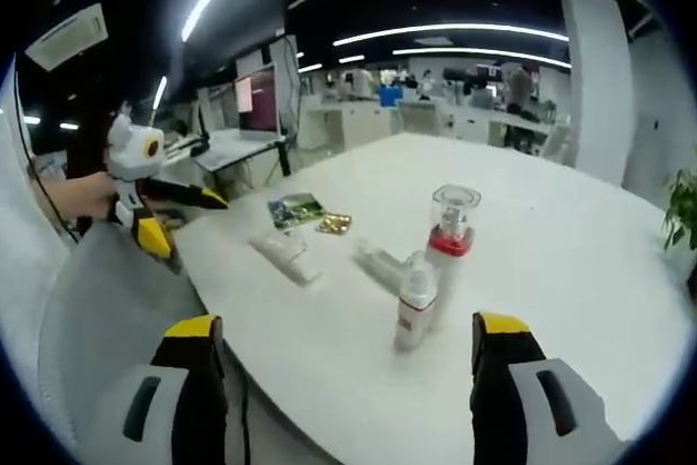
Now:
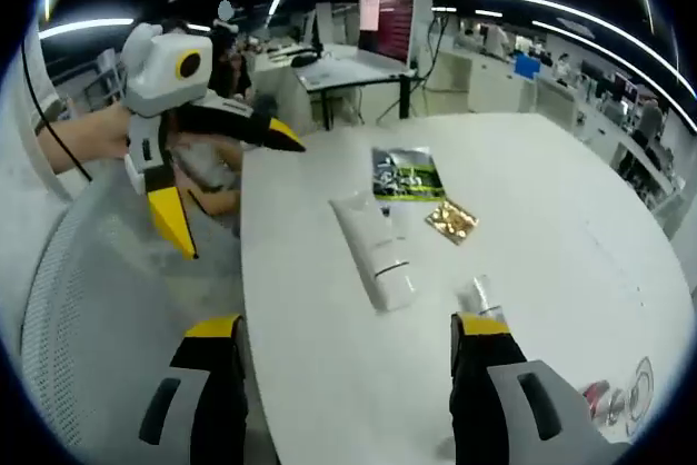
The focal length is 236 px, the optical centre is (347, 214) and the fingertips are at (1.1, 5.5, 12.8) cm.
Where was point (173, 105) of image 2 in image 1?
[143, 175]
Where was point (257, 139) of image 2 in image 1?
[196, 203]
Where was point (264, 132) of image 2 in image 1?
[200, 198]
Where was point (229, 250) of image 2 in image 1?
[186, 285]
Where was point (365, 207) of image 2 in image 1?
[272, 236]
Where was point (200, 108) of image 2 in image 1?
[156, 181]
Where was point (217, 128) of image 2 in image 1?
[169, 195]
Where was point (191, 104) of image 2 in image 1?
[150, 178]
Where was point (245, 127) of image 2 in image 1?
[186, 195]
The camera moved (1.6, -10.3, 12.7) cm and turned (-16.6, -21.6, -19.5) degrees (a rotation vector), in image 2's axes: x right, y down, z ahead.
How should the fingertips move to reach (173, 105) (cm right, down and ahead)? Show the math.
Same point in image 1: (143, 175)
Lens distortion: too large to triangulate
Depth ≈ 14.9 cm
Right of the camera ≈ -15.2 cm
Down from the camera ≈ -9.6 cm
Offset = (right, down, depth) - fingertips = (-15.2, -9.6, 14.9) - (1.1, 5.5, 12.8) = (-16.3, -15.1, 2.1) cm
Between the fingers? no
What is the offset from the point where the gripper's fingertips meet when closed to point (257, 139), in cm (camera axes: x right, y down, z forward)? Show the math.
Same point in image 1: (196, 203)
Lens distortion: too large to triangulate
Depth ≈ 22.1 cm
Right of the camera ≈ -9.2 cm
Down from the camera ≈ -7.7 cm
Offset = (right, down, depth) - fingertips = (-9.2, -7.7, 22.1) - (1.1, 5.5, 12.8) = (-10.3, -13.2, 9.3) cm
Between the fingers? no
